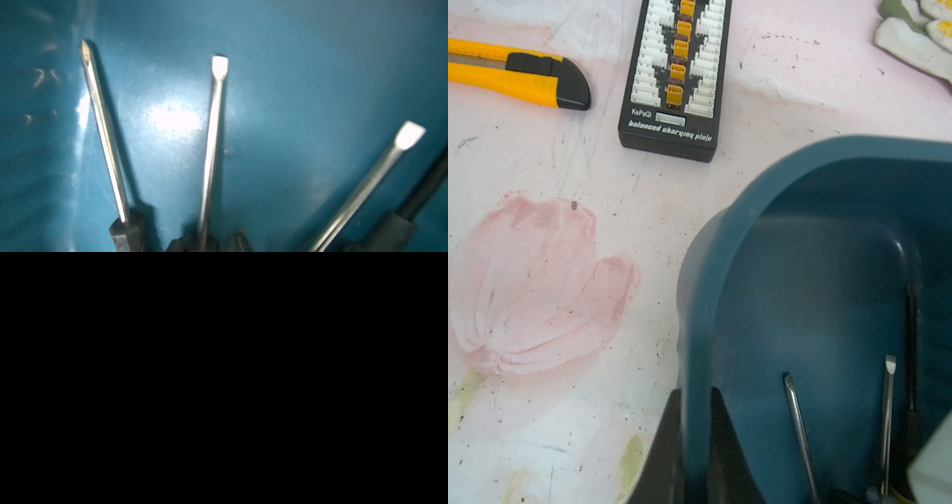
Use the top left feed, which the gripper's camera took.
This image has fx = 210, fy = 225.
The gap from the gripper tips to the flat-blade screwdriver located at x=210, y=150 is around 1.8 in.
